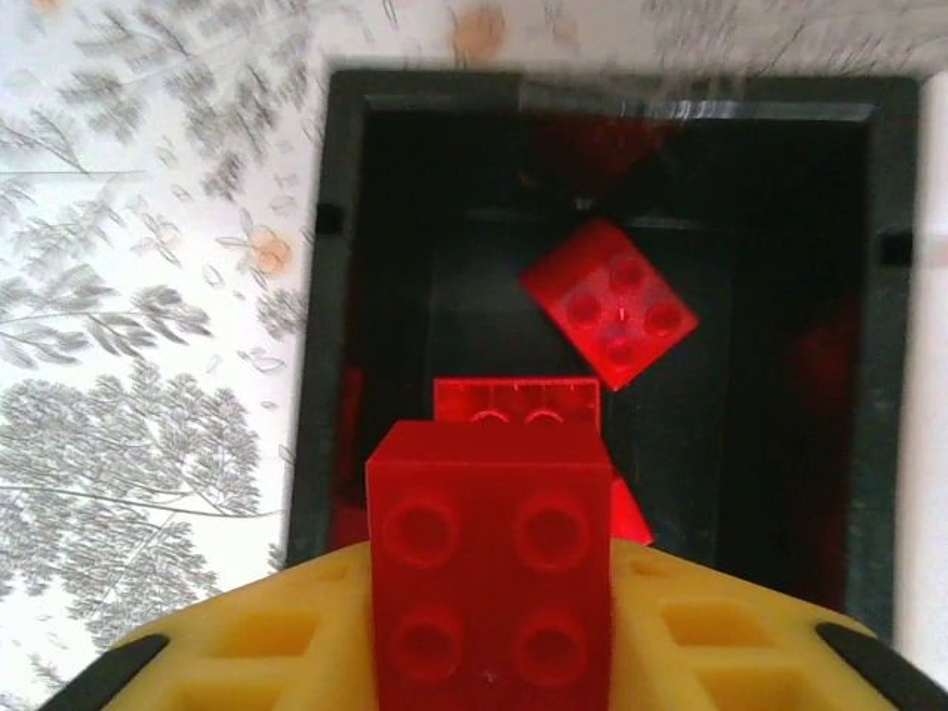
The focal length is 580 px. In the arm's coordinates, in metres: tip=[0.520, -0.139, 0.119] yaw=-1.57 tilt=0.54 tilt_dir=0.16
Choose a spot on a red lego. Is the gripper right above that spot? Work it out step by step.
Red lego: pixel (492, 603)
Spot straight below the gripper: (490, 567)
Offset right in the picture ≈ 0.002 m
Offset up in the picture ≈ 0.001 m
Picture right, in the arm's axes = (cos(yaw), sin(yaw)) = (cos(-1.57), sin(-1.57)) = (0.001, -1.000)
Picture up, in the arm's axes = (-sin(yaw), cos(yaw)) = (1.000, 0.001)
Move = offset right · picture right + offset up · picture up = 0.002 · (0.001, -1.000) + 0.001 · (1.000, 0.001) = (0.001, -0.002) m
New position = tip + move = (0.520, -0.139) + (0.001, -0.002) = (0.521, -0.141) m
Length of the move = √(0.001² + (-0.002)²) = 0.002 m
Lined up (within 0.02 m)? 0.002 < 0.02, so yes
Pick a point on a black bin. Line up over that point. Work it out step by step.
Black bin: pixel (751, 443)
Spot straight below the gripper: (490, 567)
Offset right in the picture ≈ 0.065 m
Offset up in the picture ≈ 0.014 m
Picture right, in the arm's axes = (cos(yaw), sin(yaw)) = (cos(-1.57), sin(-1.57)) = (0.001, -1.000)
Picture up, in the arm's axes = (-sin(yaw), cos(yaw)) = (1.000, 0.001)
Move = offset right · picture right + offset up · picture up = 0.065 · (0.001, -1.000) + 0.014 · (1.000, 0.001) = (0.014, -0.065) m
New position = tip + move = (0.520, -0.139) + (0.014, -0.065) = (0.534, -0.204) m
Length of the move = √(0.014² + (-0.065)²) = 0.066 m
Lined up already (within 0.02 m)? 0.066 ≥ 0.02, so no
